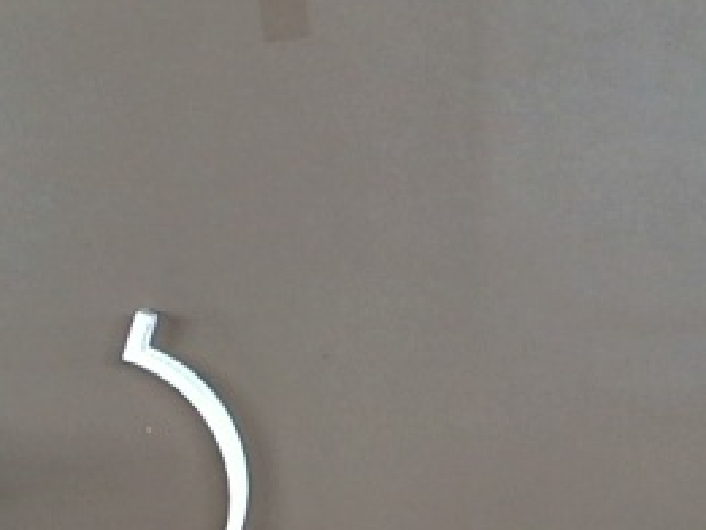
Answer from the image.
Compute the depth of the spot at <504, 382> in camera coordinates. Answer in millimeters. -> I'd estimate 542 millimeters.
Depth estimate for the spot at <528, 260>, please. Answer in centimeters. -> It's roughly 54.1 centimeters from the lens.
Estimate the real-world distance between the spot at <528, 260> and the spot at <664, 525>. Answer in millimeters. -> Close to 157 millimeters.
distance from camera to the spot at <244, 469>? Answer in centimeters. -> About 52.8 centimeters.
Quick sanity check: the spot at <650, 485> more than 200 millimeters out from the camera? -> yes
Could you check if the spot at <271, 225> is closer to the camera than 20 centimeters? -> no
